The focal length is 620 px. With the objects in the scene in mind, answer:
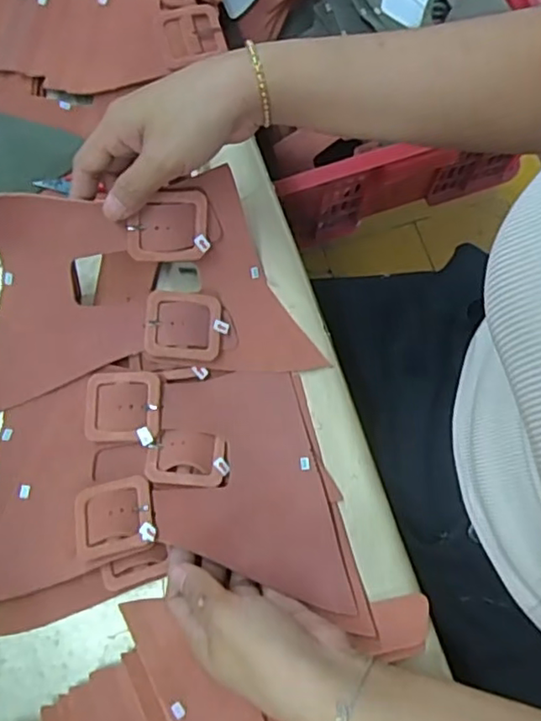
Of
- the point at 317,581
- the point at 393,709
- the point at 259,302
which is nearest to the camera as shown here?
the point at 393,709

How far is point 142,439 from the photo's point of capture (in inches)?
16.04

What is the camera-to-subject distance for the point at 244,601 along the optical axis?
335 millimetres

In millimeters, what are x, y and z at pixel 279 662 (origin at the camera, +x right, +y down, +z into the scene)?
(4, 148, 306)

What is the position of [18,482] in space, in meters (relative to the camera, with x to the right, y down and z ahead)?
(-0.173, 0.084, 0.424)

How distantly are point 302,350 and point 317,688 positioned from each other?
222mm

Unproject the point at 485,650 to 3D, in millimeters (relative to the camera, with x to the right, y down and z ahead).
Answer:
(137, 184, 398)

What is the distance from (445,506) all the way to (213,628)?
167 mm

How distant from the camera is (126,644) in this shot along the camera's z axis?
1.326 feet

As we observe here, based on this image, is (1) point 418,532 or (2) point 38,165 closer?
(1) point 418,532

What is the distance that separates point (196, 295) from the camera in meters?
0.428

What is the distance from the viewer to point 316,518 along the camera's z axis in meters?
0.413

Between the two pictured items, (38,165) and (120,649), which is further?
(38,165)

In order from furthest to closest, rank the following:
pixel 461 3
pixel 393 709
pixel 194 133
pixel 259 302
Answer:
1. pixel 461 3
2. pixel 259 302
3. pixel 194 133
4. pixel 393 709

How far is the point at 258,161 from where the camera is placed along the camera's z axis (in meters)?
0.473

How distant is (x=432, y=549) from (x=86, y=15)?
0.469 meters

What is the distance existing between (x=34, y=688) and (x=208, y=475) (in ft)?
0.565

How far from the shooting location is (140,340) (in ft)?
1.387

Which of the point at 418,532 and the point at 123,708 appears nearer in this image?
the point at 123,708

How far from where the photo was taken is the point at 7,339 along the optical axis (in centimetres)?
43.7

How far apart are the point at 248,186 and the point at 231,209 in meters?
0.057

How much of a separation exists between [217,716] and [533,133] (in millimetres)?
387

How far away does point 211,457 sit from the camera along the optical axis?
16.24 inches
